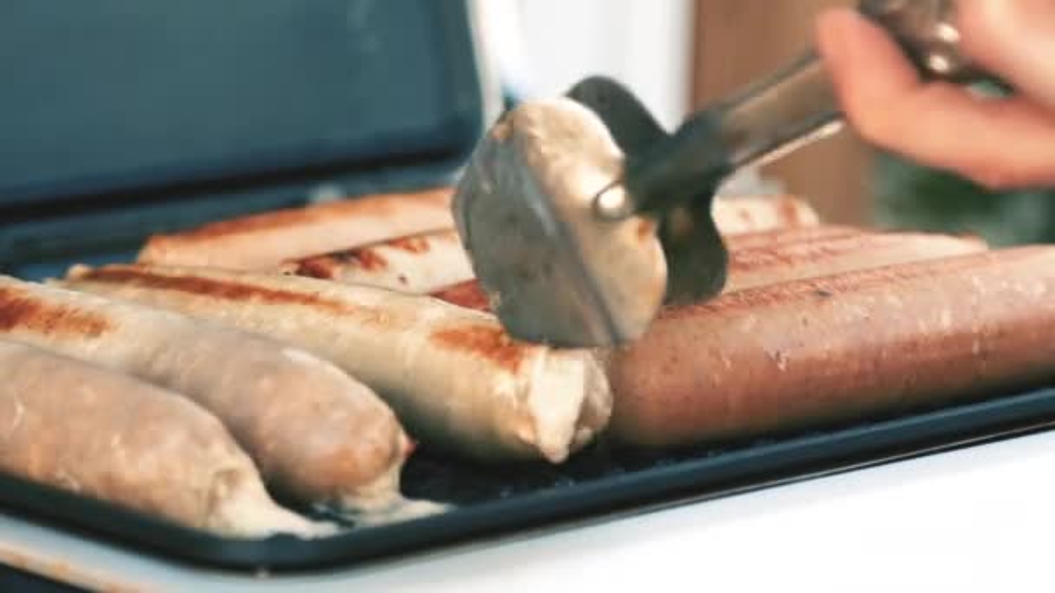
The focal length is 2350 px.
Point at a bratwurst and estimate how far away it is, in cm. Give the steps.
Pixel: (398, 354)
Opposite edges: (75, 271), (606, 422)
Size in pixels = √((606 - 75)² + (422 - 271)²) = 552 px
Real size ≈ 12.8 cm
Distance from the camera = focal length × real size / size in pixels = 2350 × 12.8 / 552 = 54.5 cm
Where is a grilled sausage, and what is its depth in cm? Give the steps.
Pixel: (797, 259)
Opposite edges: (432, 295), (984, 243)
Size in pixels = √((984 - 432)² + (295 - 243)²) = 554 px
Real size ≈ 15.2 cm
Distance from the camera = focal length × real size / size in pixels = 2350 × 15.2 / 554 = 64.5 cm
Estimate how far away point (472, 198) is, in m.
0.519
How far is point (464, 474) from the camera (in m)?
0.542
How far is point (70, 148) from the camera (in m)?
0.824
